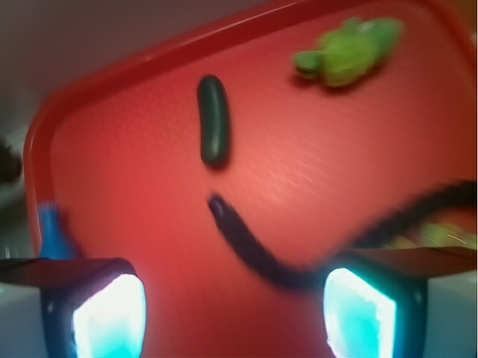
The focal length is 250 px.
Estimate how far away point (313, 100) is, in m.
0.196
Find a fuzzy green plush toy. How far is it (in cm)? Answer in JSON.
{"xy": [346, 48], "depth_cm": 16.9}
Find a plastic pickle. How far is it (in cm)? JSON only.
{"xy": [213, 119], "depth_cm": 19.5}
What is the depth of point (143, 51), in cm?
22.7
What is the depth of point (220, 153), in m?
0.194
